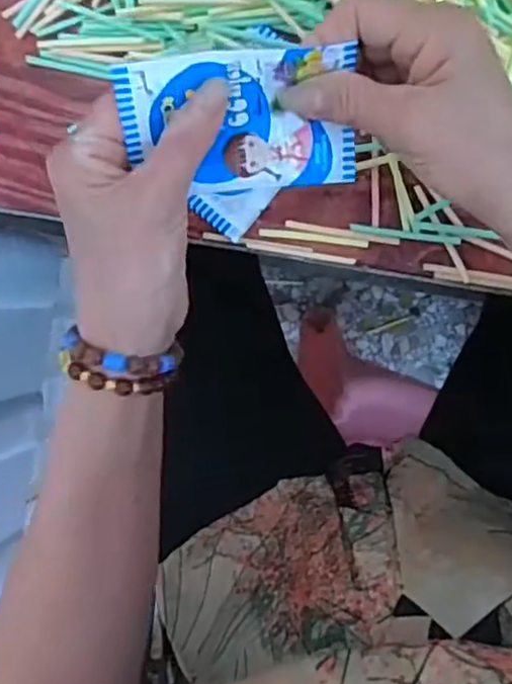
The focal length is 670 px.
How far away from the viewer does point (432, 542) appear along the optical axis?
0.39m

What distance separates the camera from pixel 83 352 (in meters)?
0.30

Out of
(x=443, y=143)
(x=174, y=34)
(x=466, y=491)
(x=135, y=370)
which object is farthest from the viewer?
(x=466, y=491)

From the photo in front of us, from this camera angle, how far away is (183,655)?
0.43m

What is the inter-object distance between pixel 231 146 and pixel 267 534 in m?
0.26

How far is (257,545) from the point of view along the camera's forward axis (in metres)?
0.45

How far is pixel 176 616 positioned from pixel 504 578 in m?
0.21

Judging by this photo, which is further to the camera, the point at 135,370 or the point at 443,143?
the point at 135,370

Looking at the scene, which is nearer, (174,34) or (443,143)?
(443,143)

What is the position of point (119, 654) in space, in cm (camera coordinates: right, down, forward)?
(-6.6, 15.4, 34.1)

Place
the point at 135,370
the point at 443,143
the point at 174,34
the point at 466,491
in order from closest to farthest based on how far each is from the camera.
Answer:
the point at 443,143 < the point at 135,370 < the point at 174,34 < the point at 466,491

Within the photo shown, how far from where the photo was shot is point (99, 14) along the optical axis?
1.252 ft

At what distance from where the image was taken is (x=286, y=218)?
0.39 meters

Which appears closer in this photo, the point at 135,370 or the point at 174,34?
the point at 135,370

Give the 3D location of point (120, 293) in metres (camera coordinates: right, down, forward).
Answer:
(-0.057, -0.021, 0.291)

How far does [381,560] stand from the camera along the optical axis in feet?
1.26

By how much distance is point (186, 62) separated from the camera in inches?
11.11

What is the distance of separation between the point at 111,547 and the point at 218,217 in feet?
0.60

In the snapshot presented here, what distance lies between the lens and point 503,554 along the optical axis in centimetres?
39.3

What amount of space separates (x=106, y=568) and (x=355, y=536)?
0.15m

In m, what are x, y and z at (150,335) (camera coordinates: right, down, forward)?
(-0.046, -0.003, 0.303)

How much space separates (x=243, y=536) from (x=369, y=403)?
185 millimetres

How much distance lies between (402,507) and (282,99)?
0.25 m
